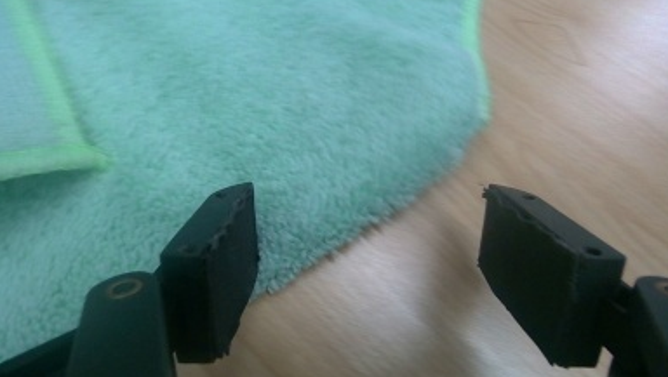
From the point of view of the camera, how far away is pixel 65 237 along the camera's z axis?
0.093 metres

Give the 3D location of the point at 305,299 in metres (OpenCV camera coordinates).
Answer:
(-0.008, 0.031, 0.105)

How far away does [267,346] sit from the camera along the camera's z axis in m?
0.099

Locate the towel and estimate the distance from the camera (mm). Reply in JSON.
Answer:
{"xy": [230, 92], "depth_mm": 116}

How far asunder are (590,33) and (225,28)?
14.2 centimetres

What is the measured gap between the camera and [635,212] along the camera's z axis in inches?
4.77

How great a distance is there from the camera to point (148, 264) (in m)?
0.092

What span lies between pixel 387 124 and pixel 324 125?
18mm

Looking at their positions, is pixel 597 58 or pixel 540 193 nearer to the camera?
pixel 540 193

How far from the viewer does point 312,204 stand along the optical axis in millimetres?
97

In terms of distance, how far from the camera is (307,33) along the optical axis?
13.0 centimetres

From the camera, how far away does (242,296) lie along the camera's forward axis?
7.9 centimetres

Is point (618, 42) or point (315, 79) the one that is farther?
point (618, 42)

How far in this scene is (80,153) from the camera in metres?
0.100

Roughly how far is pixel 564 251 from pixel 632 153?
0.305 ft

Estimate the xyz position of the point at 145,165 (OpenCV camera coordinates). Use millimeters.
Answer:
(-51, -6, 102)

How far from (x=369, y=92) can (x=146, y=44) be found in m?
0.077

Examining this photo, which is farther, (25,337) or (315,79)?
(315,79)
